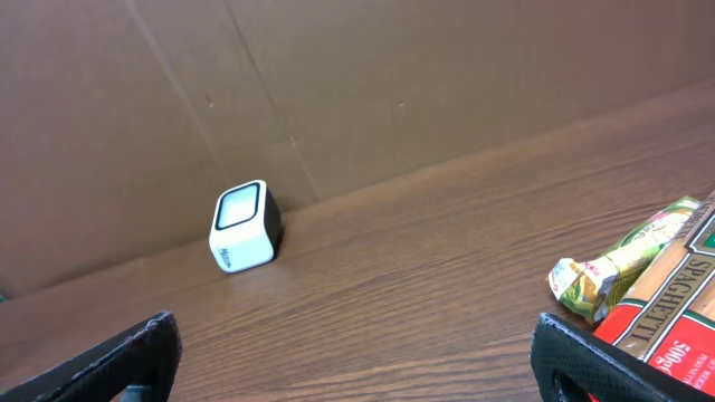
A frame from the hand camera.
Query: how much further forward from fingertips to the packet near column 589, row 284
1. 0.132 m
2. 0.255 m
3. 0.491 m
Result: 1.
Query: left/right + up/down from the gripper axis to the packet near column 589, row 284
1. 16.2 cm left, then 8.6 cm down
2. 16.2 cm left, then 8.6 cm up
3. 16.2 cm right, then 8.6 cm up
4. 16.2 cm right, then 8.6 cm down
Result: 4.
